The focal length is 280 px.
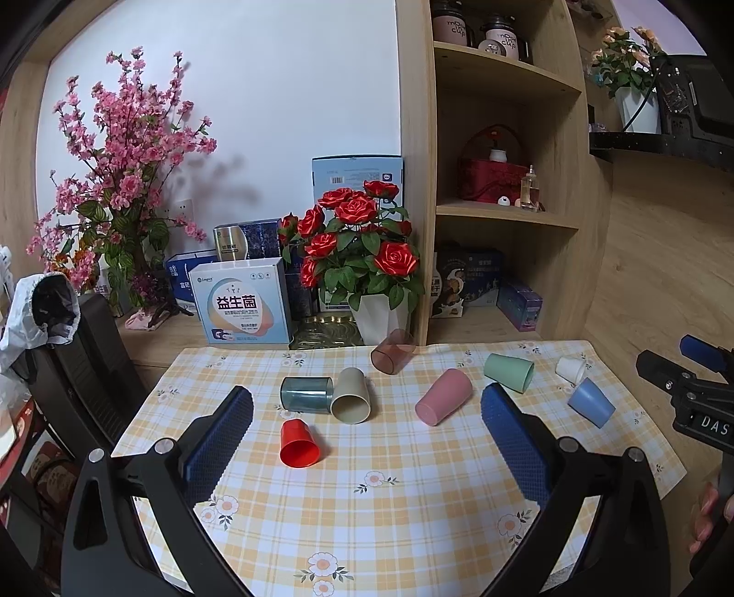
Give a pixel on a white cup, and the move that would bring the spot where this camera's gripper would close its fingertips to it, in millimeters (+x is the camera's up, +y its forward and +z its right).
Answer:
[571, 368], offset (-119, 402, 495)

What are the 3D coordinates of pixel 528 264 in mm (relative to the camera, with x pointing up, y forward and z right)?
(138, 845, 557)

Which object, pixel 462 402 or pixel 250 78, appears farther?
pixel 250 78

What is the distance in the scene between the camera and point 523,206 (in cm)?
64.1

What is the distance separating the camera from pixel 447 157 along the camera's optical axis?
2.637 feet

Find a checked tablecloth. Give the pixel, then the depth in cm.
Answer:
(367,505), 34.4 cm

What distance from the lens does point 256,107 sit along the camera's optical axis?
73.9 cm

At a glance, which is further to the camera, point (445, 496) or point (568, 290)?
point (568, 290)

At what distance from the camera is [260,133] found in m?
0.79

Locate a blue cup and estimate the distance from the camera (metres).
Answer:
(592,402), 0.417 metres

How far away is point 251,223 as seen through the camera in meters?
0.76

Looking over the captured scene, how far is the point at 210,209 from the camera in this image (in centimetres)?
89.2

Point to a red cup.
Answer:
(298, 444)

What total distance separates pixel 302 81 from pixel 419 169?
1.842 feet

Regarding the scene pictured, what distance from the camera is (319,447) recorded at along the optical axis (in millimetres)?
447

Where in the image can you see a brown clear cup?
(394, 352)

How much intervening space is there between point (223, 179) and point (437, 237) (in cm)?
79.4

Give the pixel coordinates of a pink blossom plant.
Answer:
[119, 183]

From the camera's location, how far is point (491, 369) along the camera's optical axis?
578 mm

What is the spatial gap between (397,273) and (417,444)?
0.32 meters

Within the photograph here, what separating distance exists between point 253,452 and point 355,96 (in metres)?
1.01

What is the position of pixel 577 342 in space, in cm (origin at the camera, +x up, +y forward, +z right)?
(-11.5, 67.3, 64.3)

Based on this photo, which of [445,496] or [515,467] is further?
[445,496]
